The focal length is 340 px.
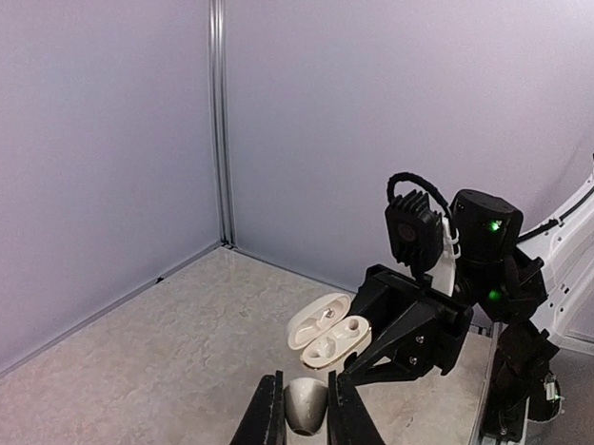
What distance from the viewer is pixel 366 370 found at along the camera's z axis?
20.8cm

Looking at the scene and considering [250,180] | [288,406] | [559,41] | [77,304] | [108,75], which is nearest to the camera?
[288,406]

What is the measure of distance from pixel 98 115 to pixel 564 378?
3.323ft

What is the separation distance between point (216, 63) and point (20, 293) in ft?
2.244

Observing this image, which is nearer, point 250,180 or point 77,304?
point 77,304

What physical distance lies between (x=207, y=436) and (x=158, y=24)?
78.3 cm

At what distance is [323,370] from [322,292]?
530 millimetres

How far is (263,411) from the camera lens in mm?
72

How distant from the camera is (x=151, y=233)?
0.745m

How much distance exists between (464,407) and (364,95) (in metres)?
0.589

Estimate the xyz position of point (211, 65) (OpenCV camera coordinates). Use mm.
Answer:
(-214, -394, 763)

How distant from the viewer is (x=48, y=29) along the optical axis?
16.12 inches

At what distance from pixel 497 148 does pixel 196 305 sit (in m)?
0.663

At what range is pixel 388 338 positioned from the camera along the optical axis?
21.0cm

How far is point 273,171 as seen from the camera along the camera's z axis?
81.3 cm

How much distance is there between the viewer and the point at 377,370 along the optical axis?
218 millimetres

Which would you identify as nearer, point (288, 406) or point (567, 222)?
point (288, 406)

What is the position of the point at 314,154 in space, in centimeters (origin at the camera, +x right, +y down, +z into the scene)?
(3.9, -15.0, 73.4)

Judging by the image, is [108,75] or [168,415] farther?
[108,75]

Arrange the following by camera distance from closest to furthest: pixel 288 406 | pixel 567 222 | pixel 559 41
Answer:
pixel 288 406
pixel 567 222
pixel 559 41

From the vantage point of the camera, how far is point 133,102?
0.619 m

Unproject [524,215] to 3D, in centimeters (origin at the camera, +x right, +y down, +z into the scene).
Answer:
(42.7, -1.3, 53.2)

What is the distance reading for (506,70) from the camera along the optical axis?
0.463 metres
